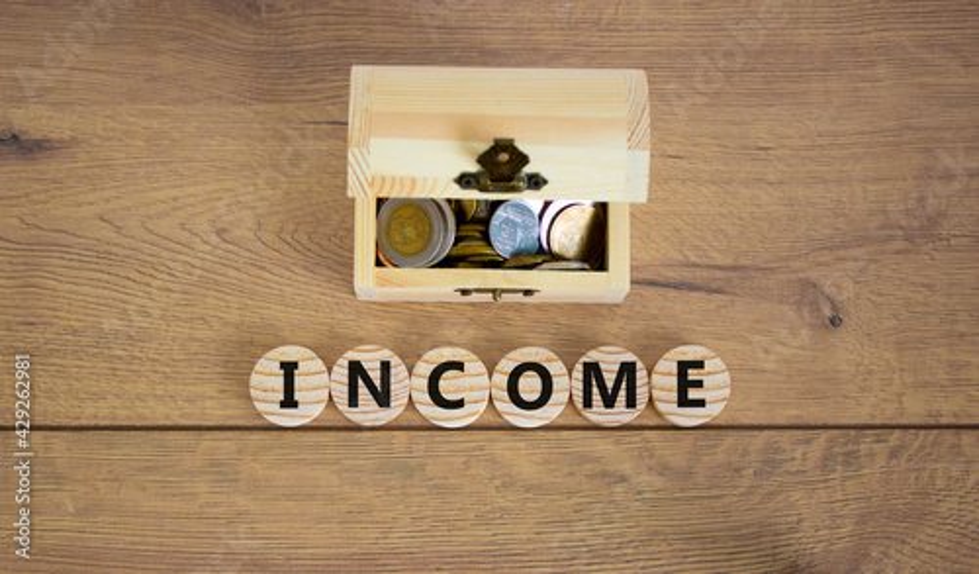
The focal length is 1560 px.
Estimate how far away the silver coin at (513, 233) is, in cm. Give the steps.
Endpoints: (513, 200), (513, 257)
Real span: about 2.4 cm
Apparent span = 257 - 200 = 57 px
Distance from the camera = focal length * real span / apparent span = 1560 * 2.4 / 57 = 65.7 cm
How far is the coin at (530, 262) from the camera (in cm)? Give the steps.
Endpoints: (503, 263), (551, 259)
Real span: about 2.0 cm
Apparent span = sqrt((551 - 503)^2 + (263 - 259)^2) = 48 px
Distance from the camera = focal length * real span / apparent span = 1560 * 2.0 / 48 = 65.0 cm
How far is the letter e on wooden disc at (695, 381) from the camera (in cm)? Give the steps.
Endpoints: (689, 344), (689, 427)
Real span: about 3.5 cm
Apparent span = 427 - 344 = 83 px
Distance from the camera = focal length * real span / apparent span = 1560 * 3.5 / 83 = 65.8 cm
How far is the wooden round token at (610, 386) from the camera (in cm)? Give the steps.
Endpoints: (610, 346), (610, 426)
Real span: about 3.4 cm
Apparent span = 426 - 346 = 80 px
Distance from the camera = focal length * real span / apparent span = 1560 * 3.4 / 80 = 66.3 cm
